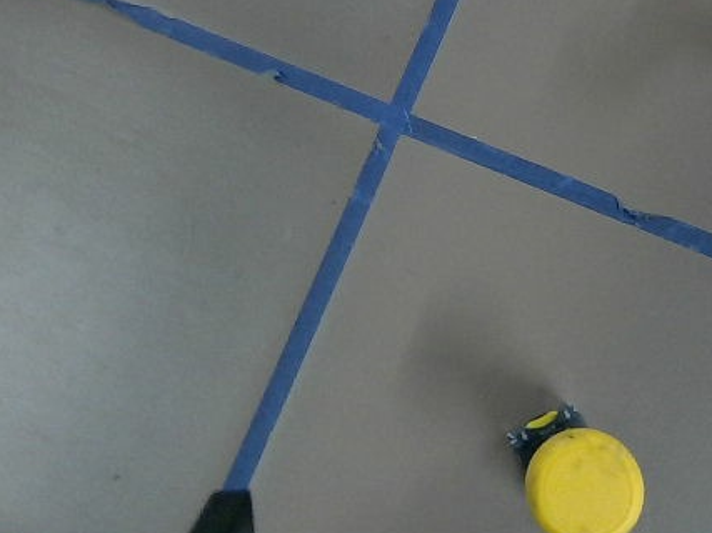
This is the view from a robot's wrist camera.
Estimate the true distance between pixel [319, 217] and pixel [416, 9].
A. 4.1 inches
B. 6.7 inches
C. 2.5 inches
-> A. 4.1 inches
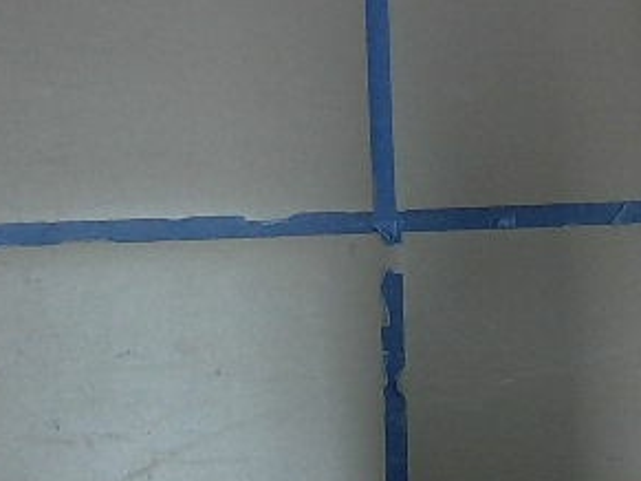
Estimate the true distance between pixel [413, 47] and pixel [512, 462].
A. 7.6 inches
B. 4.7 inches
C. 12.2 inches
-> A. 7.6 inches
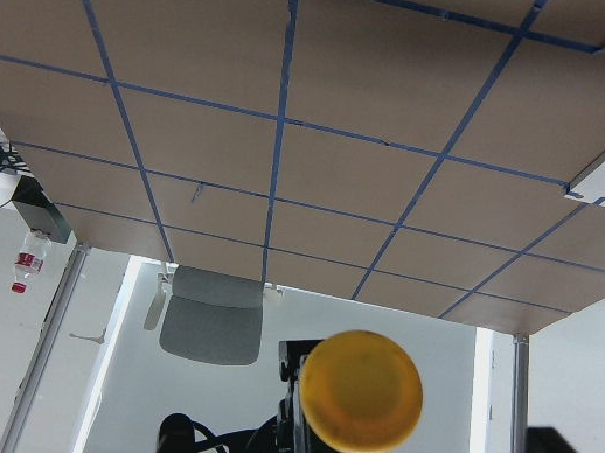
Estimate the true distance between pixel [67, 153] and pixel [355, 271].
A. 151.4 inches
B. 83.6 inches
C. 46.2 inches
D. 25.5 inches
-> D. 25.5 inches
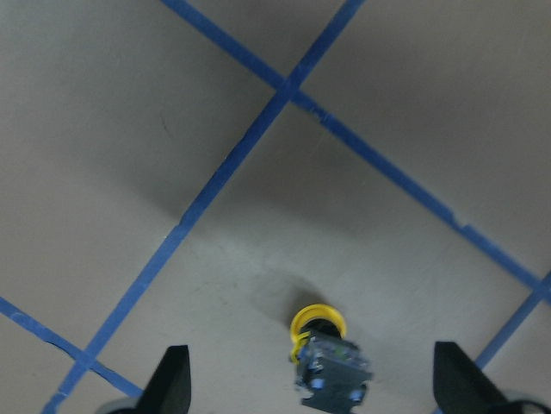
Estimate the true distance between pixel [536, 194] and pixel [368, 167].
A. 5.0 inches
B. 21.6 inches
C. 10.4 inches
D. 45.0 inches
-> A. 5.0 inches
